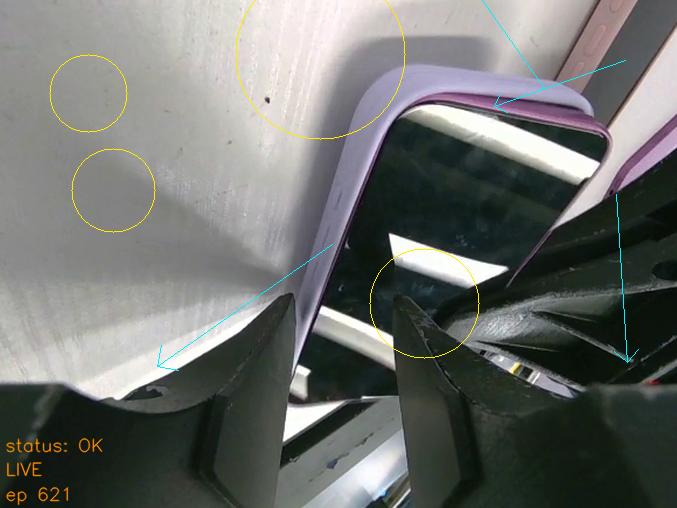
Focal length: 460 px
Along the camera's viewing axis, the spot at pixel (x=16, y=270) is 8.5 cm out.
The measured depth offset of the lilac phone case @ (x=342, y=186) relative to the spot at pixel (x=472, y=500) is 5.9 cm.
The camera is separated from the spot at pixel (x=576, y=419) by 3.7 cm.
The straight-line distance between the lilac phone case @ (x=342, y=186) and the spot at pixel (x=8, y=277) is 7.6 cm.
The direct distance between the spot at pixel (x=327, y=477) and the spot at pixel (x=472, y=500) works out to 35.1 cm.
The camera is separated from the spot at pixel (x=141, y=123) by 8.1 cm.
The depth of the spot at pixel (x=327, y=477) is 37.9 cm.
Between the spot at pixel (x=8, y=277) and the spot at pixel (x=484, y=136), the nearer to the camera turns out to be the spot at pixel (x=8, y=277).
